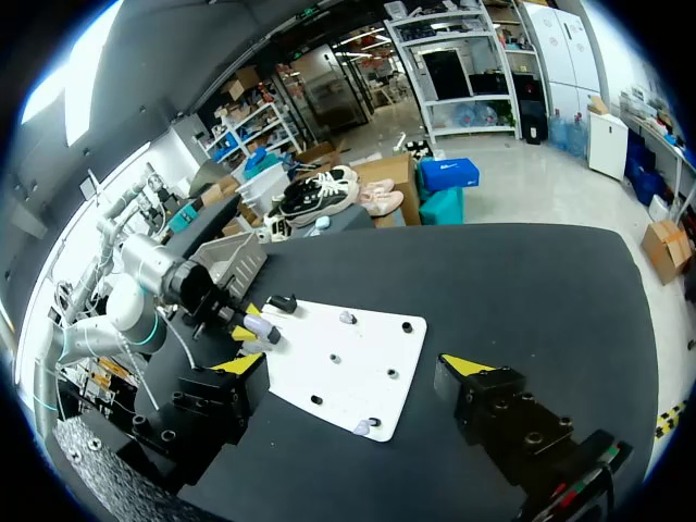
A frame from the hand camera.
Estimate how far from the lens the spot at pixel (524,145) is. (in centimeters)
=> That's 177.1cm.
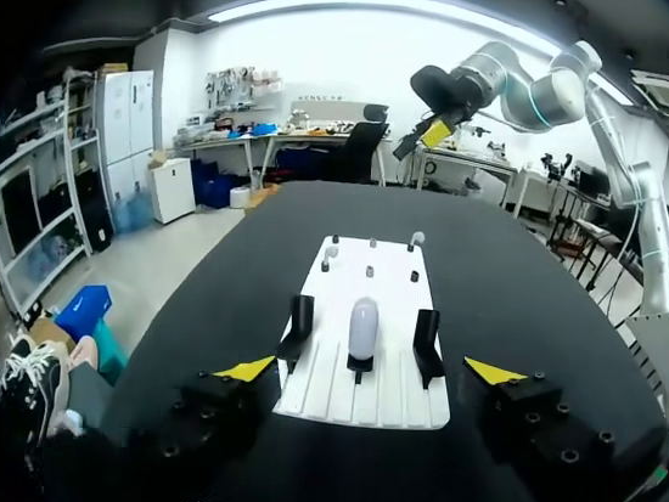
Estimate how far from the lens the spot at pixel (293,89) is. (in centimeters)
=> That's 270.4cm.
